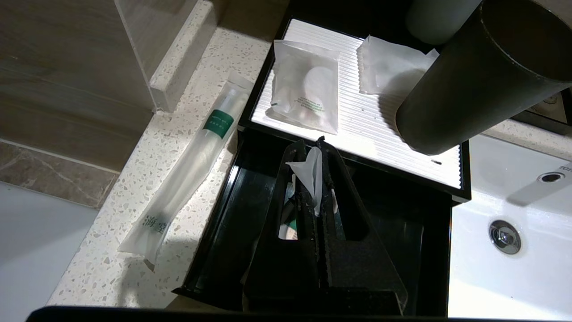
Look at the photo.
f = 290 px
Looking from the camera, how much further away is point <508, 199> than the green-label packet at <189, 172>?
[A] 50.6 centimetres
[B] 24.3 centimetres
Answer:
[B]
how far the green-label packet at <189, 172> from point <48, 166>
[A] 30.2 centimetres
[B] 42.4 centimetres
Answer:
[B]
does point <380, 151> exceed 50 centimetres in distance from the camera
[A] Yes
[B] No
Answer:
[B]
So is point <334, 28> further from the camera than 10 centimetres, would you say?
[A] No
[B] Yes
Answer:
[B]
